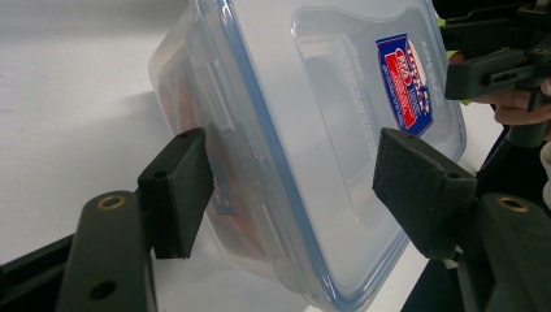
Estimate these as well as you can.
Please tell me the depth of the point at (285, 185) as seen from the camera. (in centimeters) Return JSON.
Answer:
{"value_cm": 7.4}
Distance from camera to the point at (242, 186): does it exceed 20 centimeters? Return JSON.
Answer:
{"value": false}
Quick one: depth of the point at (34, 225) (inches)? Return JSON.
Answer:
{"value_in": 3.9}
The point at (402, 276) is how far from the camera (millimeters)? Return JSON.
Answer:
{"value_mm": 211}
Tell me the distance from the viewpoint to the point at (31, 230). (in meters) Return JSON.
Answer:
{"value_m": 0.099}
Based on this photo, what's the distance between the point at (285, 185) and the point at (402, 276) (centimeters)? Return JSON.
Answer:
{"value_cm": 18.5}
